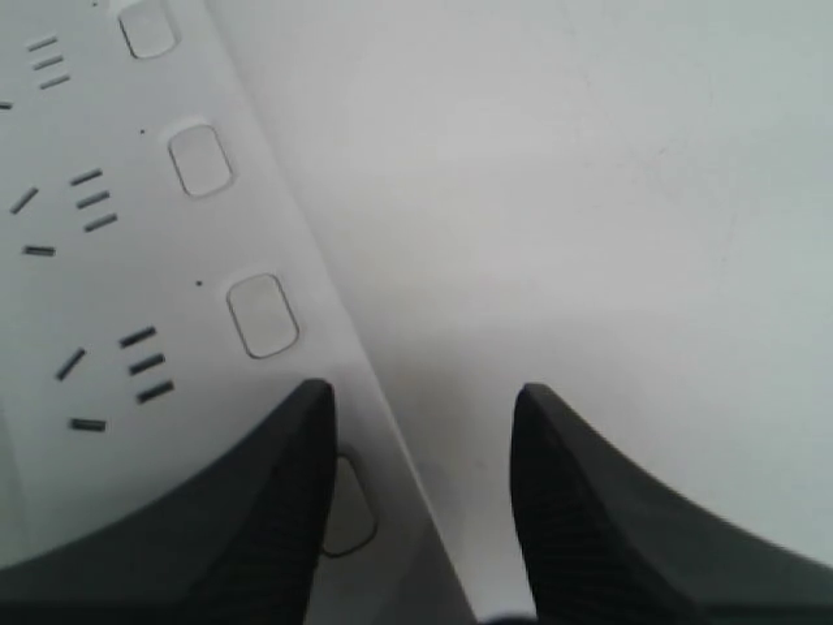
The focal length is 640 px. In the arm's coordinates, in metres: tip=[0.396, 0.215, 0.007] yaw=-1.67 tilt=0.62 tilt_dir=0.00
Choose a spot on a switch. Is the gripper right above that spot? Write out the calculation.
Switch: pixel (262, 313)
Spot straight below the gripper: (426, 461)
Offset right in the picture: about -0.033 m
Offset up in the picture: about 0.028 m
Picture right, in the arm's axes = (cos(yaw), sin(yaw)) = (cos(-1.67), sin(-1.67)) = (-0.099, -0.995)
Picture up, in the arm's axes = (-sin(yaw), cos(yaw)) = (0.995, -0.099)
Move = offset right * picture right + offset up * picture up = -0.033 * (-0.099, -0.995) + 0.028 * (0.995, -0.099) = (0.031, 0.030) m
Goal = tip + move = (0.396, 0.215) + (0.031, 0.030) = (0.427, 0.245) m
Distance to move = sqrt(0.031^2 + 0.030^2) = 0.043 m
Lined up (within 0.02 m)? 0.043 >= 0.02, so no
